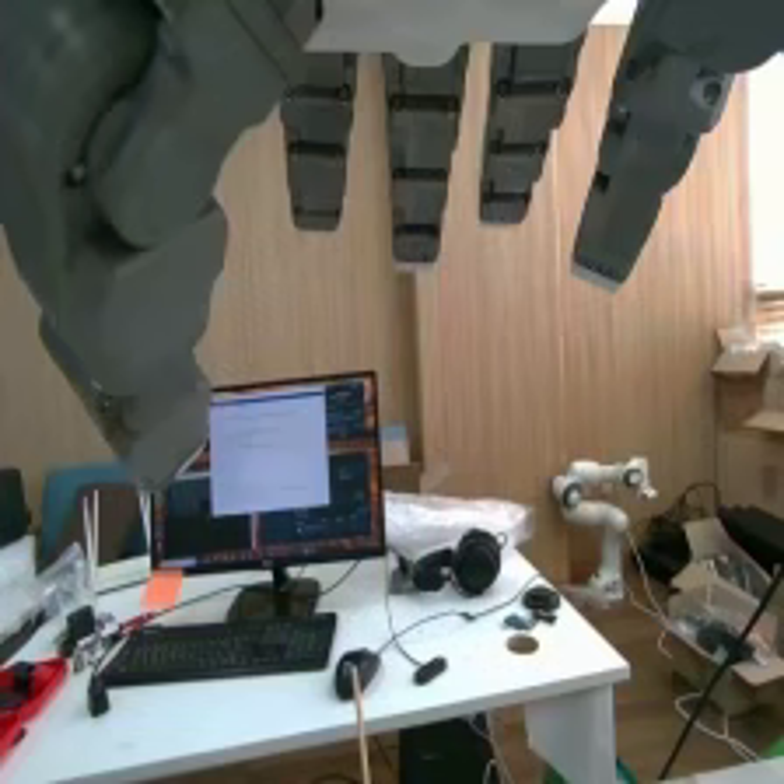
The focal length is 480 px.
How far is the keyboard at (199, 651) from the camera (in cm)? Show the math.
Physical span ≈ 43.8 cm
Opposite edges: (112, 659), (332, 641)
Span in pixels = √((332 - 112)² + (659 - 641)²) = 221 px
Depth = focal length · physical span / span in pixels = 480 · 43.8 / 221 = 95.1 cm
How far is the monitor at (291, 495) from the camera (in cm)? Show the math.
Physical span ≈ 51.9 cm
Opposite edges: (156, 503), (379, 490)
Span in pixels = √((379 - 156)² + (503 - 490)²) = 223 px
Depth = focal length · physical span / span in pixels = 480 · 51.9 / 223 = 111.7 cm
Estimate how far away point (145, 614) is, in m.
1.12
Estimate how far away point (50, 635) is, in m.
1.08
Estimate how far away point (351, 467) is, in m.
1.10
